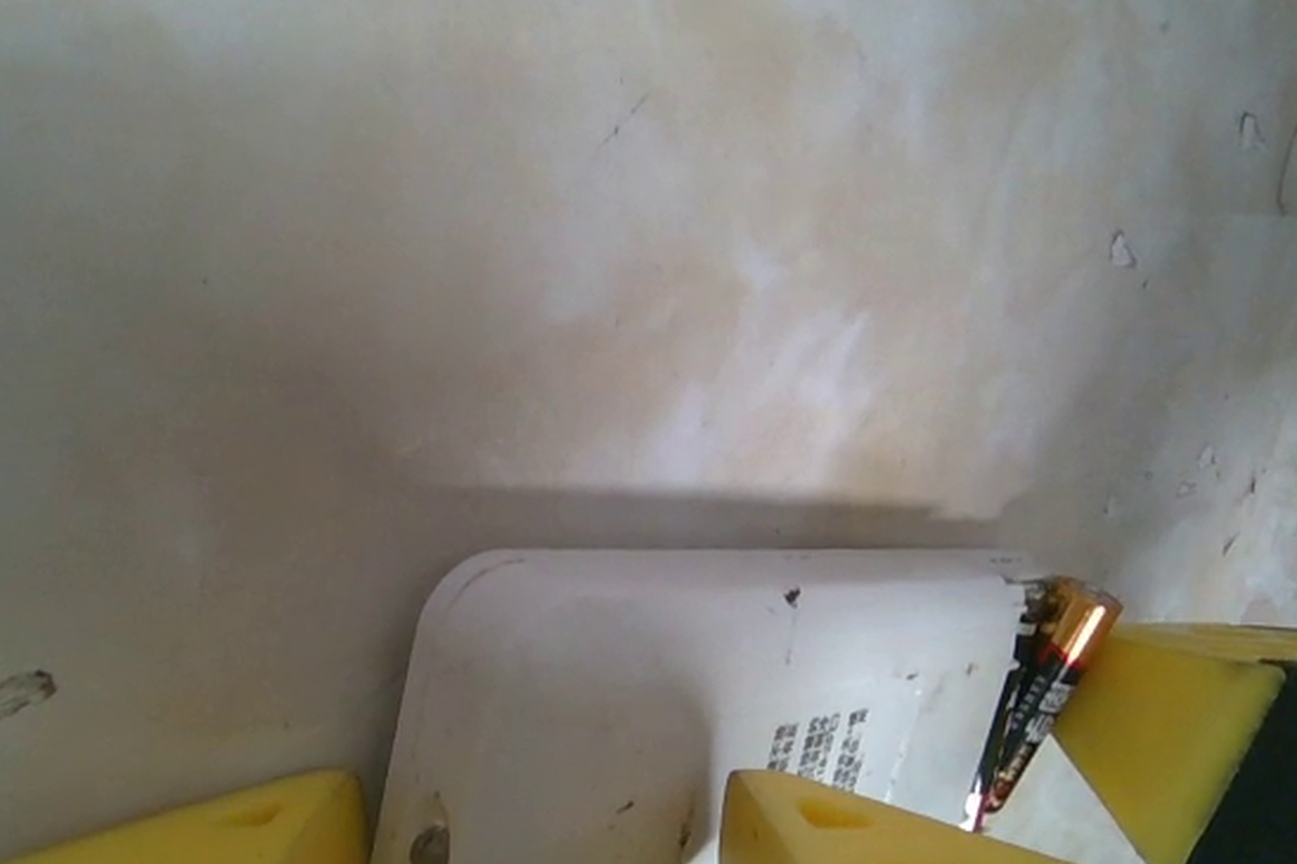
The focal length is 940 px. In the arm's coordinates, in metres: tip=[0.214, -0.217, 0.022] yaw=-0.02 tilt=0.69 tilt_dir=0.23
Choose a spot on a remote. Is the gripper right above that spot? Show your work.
Remote: pixel (597, 680)
Where the gripper would land: (541, 811)
Gap right in the picture: about 0.001 m
Gap up in the picture: about 0.018 m
Picture right, in the arm's axes = (cos(yaw), sin(yaw)) = (cos(-0.02), sin(-0.02)) = (1.000, -0.020)
Picture up, in the arm's axes = (-sin(yaw), cos(yaw)) = (0.020, 1.000)
Move = gap right * picture right + gap up * picture up = 0.001 * (1.000, -0.020) + 0.018 * (0.020, 1.000) = (0.001, 0.018) m
Goal = tip + move = (0.214, -0.217) + (0.001, 0.018) = (0.215, -0.199) m
Length of the move = sqrt(0.001^2 + 0.018^2) = 0.018 m
Lined up (within 0.02 m)? 0.018 < 0.02, so yes
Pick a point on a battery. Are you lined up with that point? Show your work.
Battery: pixel (1040, 690)
Where the gripper would land: (541, 811)
Gap right in the picture: about 0.090 m
Gap up in the picture: about -0.014 m (measured parallel to the ground, though from here the point appears above the landing spot)
Picture right, in the arm's axes = (cos(yaw), sin(yaw)) = (cos(-0.02), sin(-0.02)) = (1.000, -0.020)
Picture up, in the arm's axes = (-sin(yaw), cos(yaw)) = (0.020, 1.000)
Move = gap right * picture right + gap up * picture up = 0.090 * (1.000, -0.020) + (-0.014) * (0.020, 1.000) = (0.090, -0.016) m
Goal = tip + move = (0.214, -0.217) + (0.090, -0.016) = (0.304, -0.233) m
Length of the move = sqrt(0.090^2 + (-0.016)^2) = 0.091 m
Lined up (within 0.02 m)? 0.091 >= 0.02, so no
